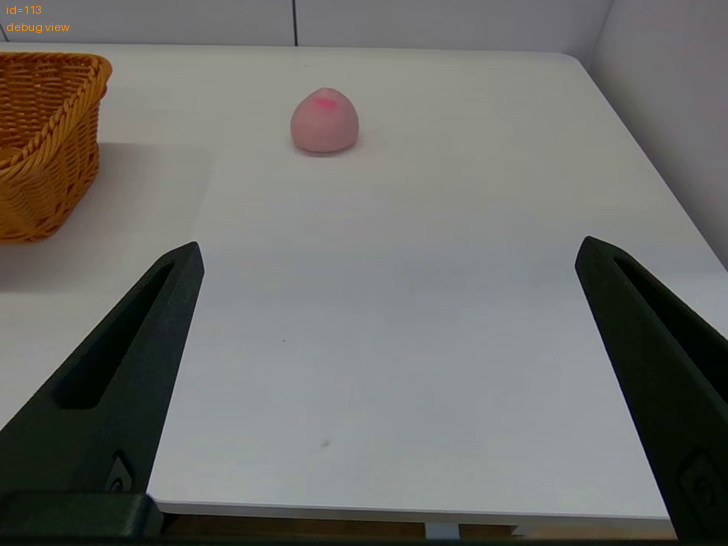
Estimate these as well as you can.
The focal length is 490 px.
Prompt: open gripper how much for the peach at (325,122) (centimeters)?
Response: 6.5 cm

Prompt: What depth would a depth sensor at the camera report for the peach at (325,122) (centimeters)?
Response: 44.9 cm

